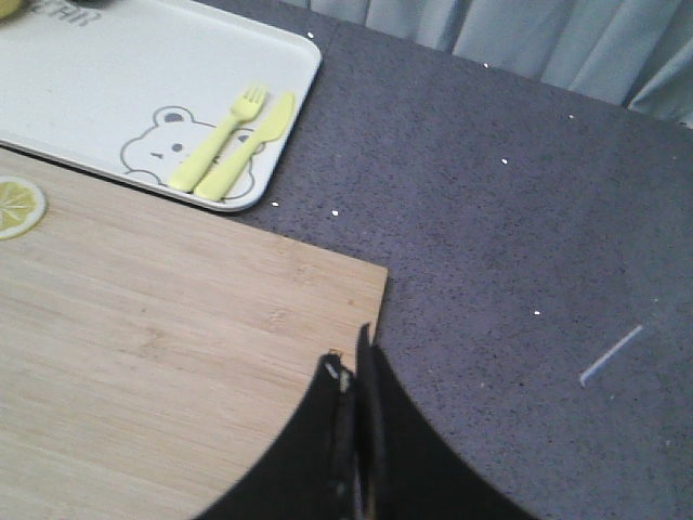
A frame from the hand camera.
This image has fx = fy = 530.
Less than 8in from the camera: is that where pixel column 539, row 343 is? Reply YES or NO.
NO

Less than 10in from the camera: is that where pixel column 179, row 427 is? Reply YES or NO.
NO

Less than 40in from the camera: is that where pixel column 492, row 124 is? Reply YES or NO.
YES

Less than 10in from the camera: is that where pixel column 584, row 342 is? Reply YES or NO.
NO

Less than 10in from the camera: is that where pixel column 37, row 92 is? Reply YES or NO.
NO

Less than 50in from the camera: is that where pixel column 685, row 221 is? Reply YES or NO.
YES

